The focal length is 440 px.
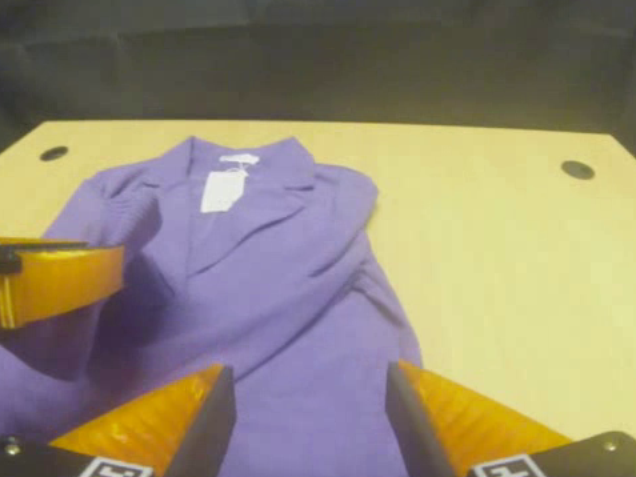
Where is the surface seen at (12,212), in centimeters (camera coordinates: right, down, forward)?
(-40.5, -2.2, 46.5)

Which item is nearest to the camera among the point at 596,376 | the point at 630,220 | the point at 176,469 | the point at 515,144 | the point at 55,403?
the point at 176,469

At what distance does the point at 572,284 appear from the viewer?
36.7cm

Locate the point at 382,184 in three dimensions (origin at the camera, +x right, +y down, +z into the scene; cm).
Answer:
(8.0, -7.5, 52.1)

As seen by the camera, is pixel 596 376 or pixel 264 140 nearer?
pixel 596 376

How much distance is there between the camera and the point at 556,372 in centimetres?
29.1

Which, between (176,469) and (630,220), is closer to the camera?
(176,469)

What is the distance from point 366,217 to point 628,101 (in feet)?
1.844

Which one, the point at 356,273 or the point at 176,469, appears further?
the point at 356,273

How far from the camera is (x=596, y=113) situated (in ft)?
1.990

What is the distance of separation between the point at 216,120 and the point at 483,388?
62.8 cm

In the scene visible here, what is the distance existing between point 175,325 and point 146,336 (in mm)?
26

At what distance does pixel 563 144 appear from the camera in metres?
0.608

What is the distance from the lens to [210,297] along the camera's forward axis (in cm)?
35.5

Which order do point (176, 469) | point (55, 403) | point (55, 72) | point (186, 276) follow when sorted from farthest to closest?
point (55, 72) > point (186, 276) > point (55, 403) > point (176, 469)

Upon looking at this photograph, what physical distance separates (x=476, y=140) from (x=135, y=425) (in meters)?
0.640

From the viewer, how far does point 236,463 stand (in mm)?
246

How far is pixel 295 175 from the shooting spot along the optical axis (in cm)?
51.4

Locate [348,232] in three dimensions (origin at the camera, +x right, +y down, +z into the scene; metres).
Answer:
(0.030, -0.006, 0.412)

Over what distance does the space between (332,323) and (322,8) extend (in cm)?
51.9

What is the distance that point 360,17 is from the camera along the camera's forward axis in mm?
563

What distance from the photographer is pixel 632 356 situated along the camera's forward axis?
0.288m

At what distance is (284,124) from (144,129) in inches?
9.62
